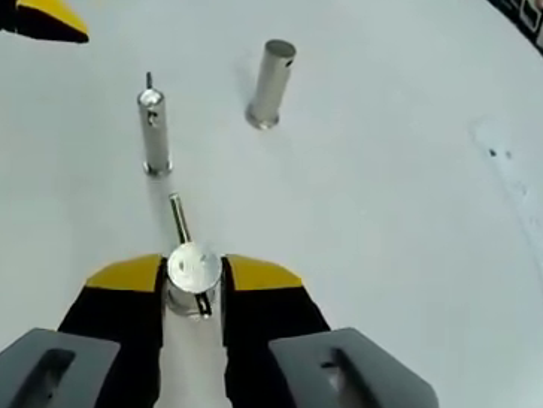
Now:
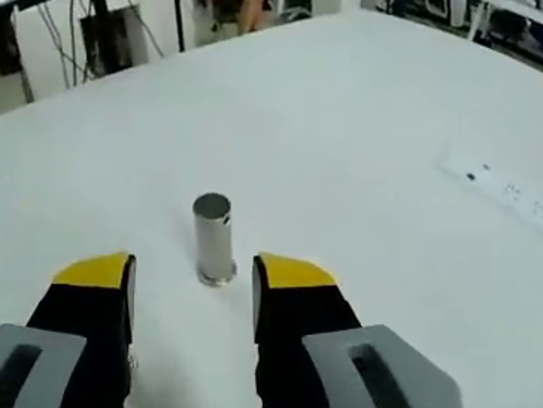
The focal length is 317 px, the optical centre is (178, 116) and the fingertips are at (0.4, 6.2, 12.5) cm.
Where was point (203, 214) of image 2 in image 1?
[271, 51]
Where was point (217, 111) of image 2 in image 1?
out of view
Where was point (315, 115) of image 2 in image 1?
[384, 36]
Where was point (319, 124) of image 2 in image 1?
[385, 45]
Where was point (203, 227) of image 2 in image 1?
[267, 65]
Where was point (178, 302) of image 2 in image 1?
[219, 137]
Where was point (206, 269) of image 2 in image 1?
[254, 109]
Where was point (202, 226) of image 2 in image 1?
[266, 63]
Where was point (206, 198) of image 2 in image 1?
[276, 42]
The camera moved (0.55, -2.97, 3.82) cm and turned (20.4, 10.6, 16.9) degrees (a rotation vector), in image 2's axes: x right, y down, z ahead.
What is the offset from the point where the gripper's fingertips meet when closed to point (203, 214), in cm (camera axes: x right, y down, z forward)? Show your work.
Match in image 1: (271, 51)
Lens distortion: too large to triangulate
Estimated depth ~ 15.0 cm
Right of the camera ~ 1.2 cm
Down from the camera ~ 4.8 cm
From the fingertips = (right, down, depth) - fingertips = (1.2, 4.8, 15.0) - (0.4, 6.2, 12.5) = (0.8, -1.4, 2.5) cm
Between the fingers? no
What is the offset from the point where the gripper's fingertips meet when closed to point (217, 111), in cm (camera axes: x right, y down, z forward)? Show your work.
Match in image 1: out of view, so can't triangulate
Estimated depth ~ 36.3 cm
Right of the camera = (x - centre x) * depth / focal length = (217 - 178) * 36.3 / 317 = 4.5 cm
Down from the camera = (y - centre y) * depth / focal length = (111 - 116) * 36.3 / 317 = -0.6 cm
From the fingertips = (right, down, depth) - fingertips = (4.5, -0.6, 36.3) - (0.4, 6.2, 12.5) = (4.1, -6.8, 23.8) cm
Between the fingers? no
